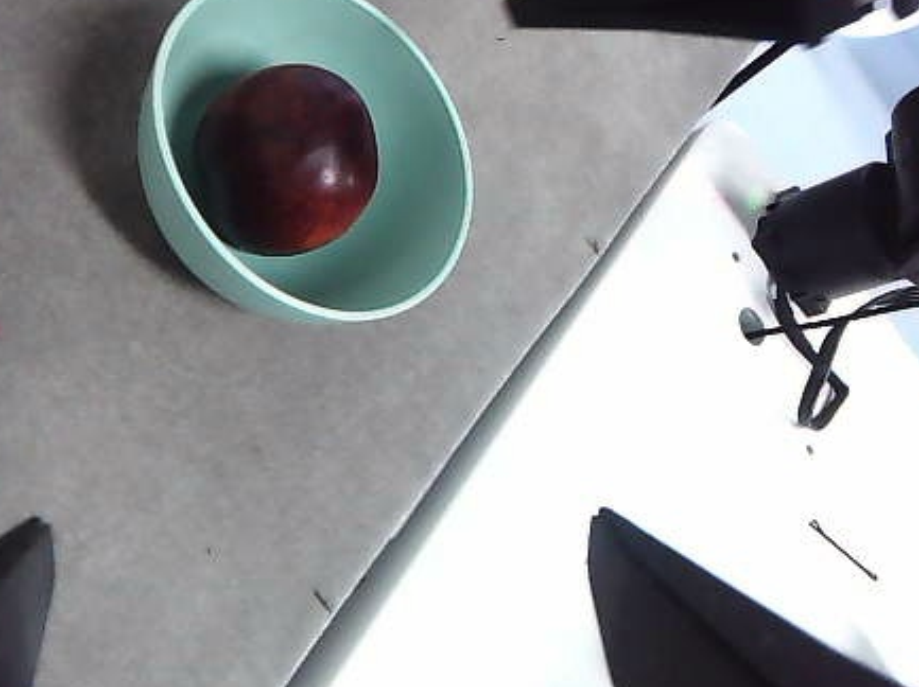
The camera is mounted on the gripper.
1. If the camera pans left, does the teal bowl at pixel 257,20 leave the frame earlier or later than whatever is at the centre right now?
later
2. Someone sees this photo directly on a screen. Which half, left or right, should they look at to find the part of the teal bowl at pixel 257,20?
left
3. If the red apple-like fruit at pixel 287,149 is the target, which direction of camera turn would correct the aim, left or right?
left
